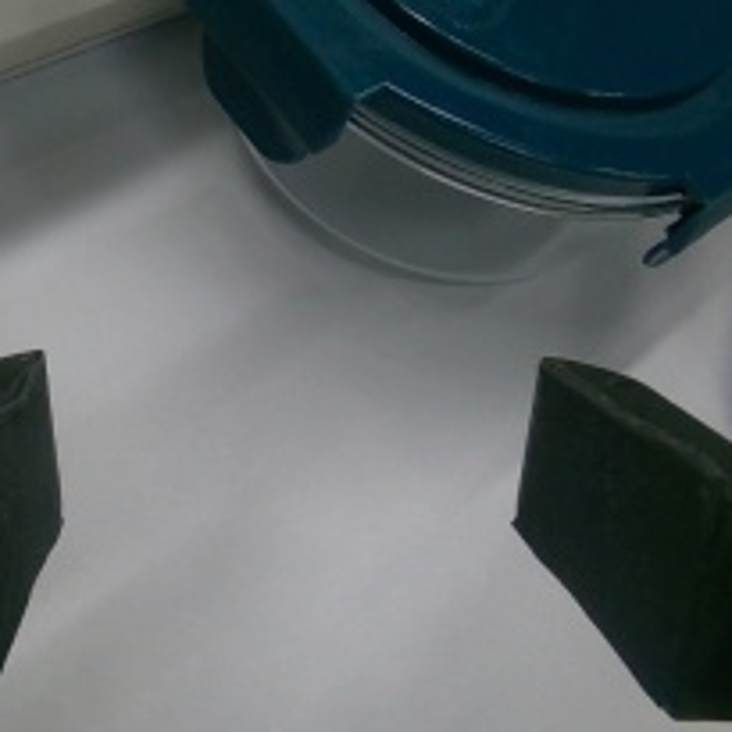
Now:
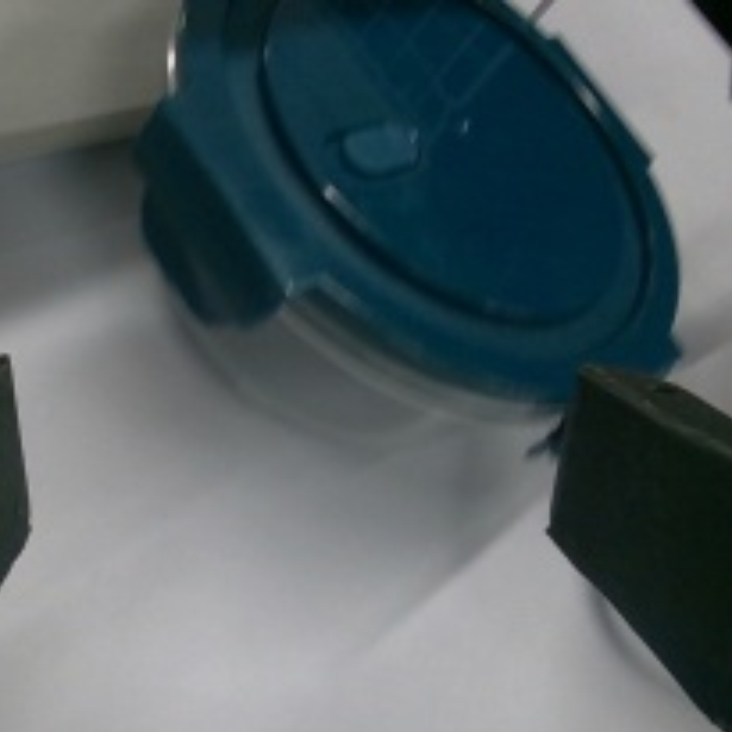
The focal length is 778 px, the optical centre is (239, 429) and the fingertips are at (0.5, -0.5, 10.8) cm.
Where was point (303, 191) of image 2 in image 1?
[369, 5]
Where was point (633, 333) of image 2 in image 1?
out of view
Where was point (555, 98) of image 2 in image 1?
out of view
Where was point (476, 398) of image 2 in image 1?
[586, 196]
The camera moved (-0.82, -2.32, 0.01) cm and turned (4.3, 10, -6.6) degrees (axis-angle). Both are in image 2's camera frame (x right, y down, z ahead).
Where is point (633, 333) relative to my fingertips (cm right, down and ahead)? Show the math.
Match in image 1: out of view, so can't triangulate
Estimated depth ≈ 19.1 cm
Right of the camera = (x - centre x) × depth / focal length = (633 - 239) × 19.1 / 778 = 9.7 cm
Down from the camera = (y - centre y) × depth / focal length = (333 - 429) × 19.1 / 778 = -2.4 cm
Offset = (right, down, depth) - fingertips = (9.7, -2.4, 19.1) - (0.5, -0.5, 10.8) = (9.2, -1.9, 8.3) cm
Is that point where the fingertips would close? no
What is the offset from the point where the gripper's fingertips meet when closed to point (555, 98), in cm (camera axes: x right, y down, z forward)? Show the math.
Match in image 1: out of view, so can't triangulate
Estimated depth ≈ 21.9 cm
Right of the camera = (x - centre x) × depth / focal length = (555 - 239) × 21.9 / 778 = 8.9 cm
Down from the camera = (y - centre y) × depth / focal length = (98 - 429) × 21.9 / 778 = -9.3 cm
Offset = (right, down, depth) - fingertips = (8.9, -9.3, 21.9) - (0.5, -0.5, 10.8) = (8.4, -8.8, 11.1) cm
Is that point where the fingertips would close? no
